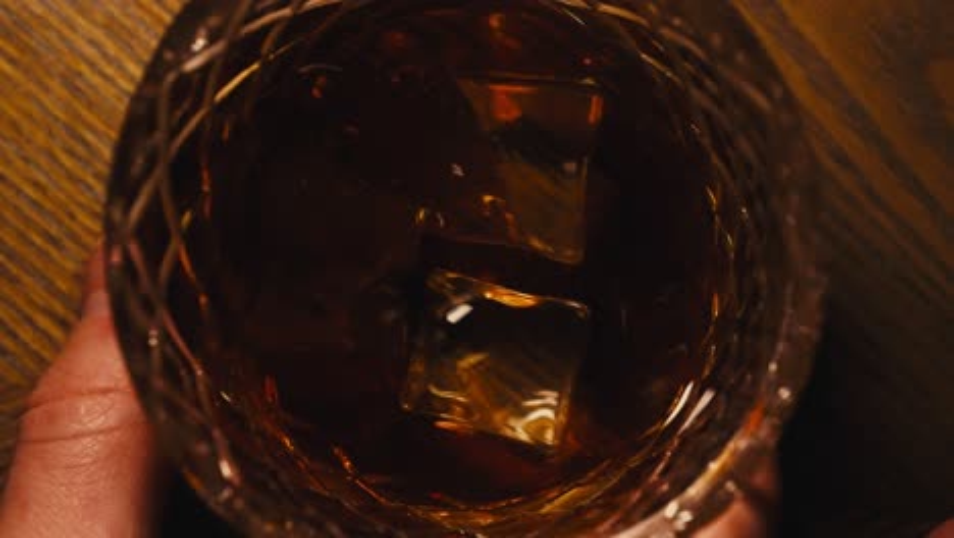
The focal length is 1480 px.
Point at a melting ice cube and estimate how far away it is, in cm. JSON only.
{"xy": [528, 166], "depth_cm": 20.3}
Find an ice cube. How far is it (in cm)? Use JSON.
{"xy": [496, 359], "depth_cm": 20.7}
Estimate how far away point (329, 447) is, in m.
0.20
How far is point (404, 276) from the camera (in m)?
0.20
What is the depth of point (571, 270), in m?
0.20
